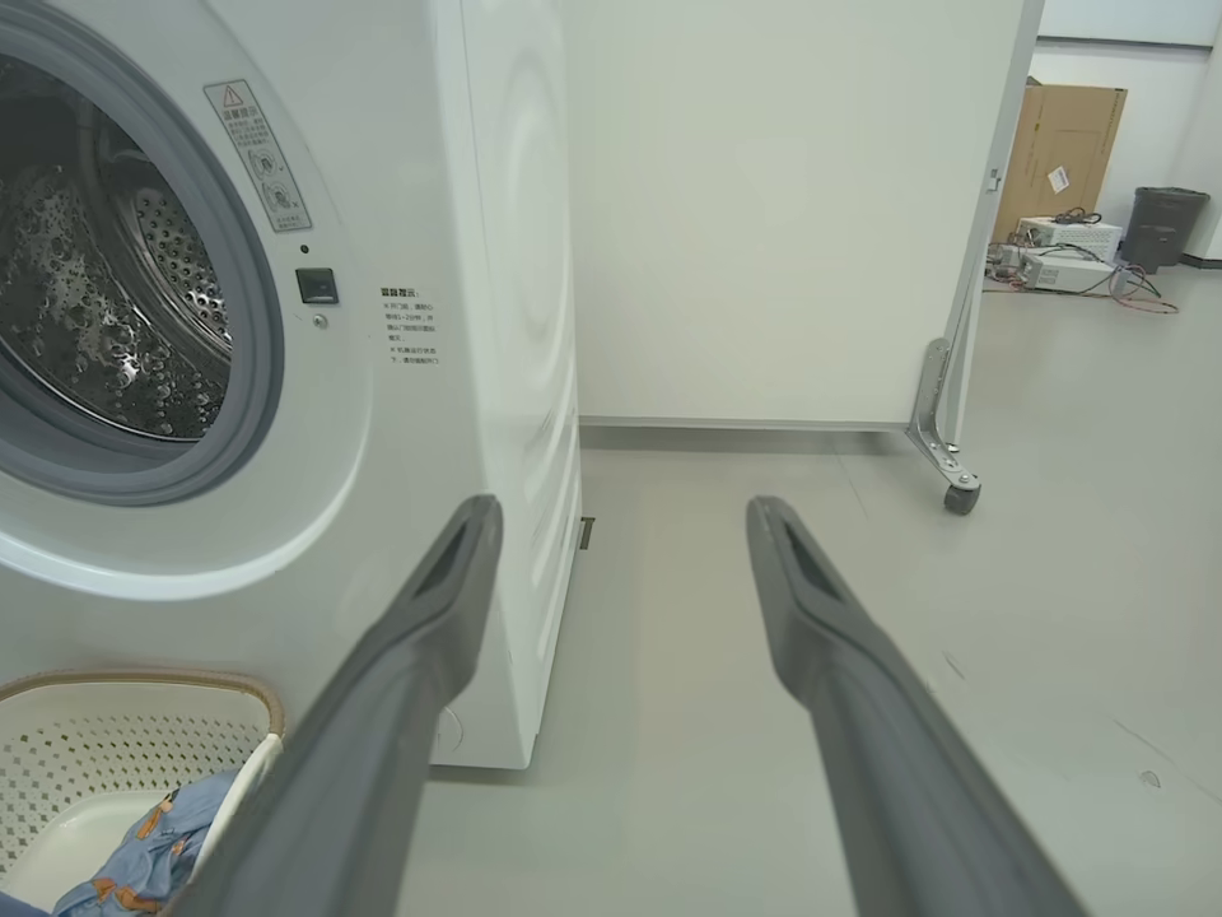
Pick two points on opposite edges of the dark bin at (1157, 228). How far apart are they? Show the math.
True size ≈ 22.6 cm
Edges: (1130, 221), (1189, 236)
Size in pixels = √((1189 - 1130)² + (236 - 221)²) = 61 px
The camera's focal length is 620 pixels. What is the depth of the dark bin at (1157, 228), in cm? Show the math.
Depth = focal length × true size / size in pixels = 620 × 22.6 / 61 = 229.7 cm
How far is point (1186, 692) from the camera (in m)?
0.652
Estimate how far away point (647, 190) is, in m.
0.891
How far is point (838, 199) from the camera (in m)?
0.886
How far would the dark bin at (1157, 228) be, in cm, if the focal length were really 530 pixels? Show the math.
Depth = focal length × true size / size in pixels = 530 × 22.6 / 61 = 196.4 cm
